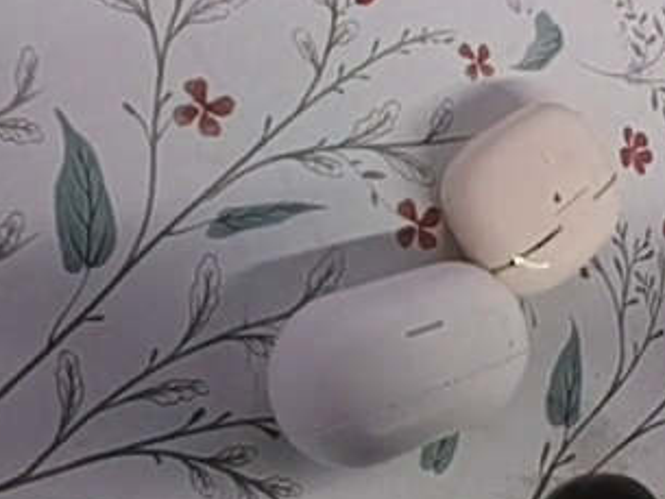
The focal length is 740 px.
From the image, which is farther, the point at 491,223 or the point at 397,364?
the point at 491,223

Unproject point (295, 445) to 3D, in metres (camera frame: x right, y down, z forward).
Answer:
(-0.009, 0.042, 0.156)

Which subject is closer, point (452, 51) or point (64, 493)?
point (64, 493)

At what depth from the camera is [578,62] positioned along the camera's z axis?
0.745ft

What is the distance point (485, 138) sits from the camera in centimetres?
18.4

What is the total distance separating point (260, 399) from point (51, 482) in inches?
2.01

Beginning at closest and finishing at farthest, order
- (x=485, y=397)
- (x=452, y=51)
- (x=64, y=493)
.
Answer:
(x=64, y=493) < (x=485, y=397) < (x=452, y=51)

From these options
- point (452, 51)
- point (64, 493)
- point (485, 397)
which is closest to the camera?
point (64, 493)

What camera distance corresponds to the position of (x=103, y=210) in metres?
0.158

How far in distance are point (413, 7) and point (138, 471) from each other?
0.460 ft

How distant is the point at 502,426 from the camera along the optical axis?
0.639ft

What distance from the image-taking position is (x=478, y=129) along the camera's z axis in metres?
0.204

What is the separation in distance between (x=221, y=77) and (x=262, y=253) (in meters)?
0.043

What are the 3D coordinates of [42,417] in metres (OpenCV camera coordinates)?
(-0.062, 0.034, 0.146)

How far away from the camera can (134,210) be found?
0.528 ft

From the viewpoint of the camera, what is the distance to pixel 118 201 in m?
0.160

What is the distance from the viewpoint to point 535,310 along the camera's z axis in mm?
205

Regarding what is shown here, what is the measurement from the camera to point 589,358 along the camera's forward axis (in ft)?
0.695

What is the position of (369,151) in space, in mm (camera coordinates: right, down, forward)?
(9, -25, 188)

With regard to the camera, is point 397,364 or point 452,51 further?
point 452,51

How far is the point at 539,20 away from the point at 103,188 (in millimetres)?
143

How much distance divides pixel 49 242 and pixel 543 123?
12.5cm

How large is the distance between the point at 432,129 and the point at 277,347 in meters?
0.077
